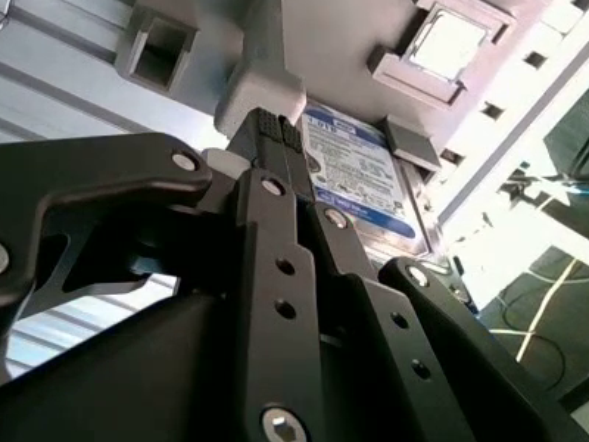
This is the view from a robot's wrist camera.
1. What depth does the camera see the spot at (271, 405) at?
approx. 0.07 metres
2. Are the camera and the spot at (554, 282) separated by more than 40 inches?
yes
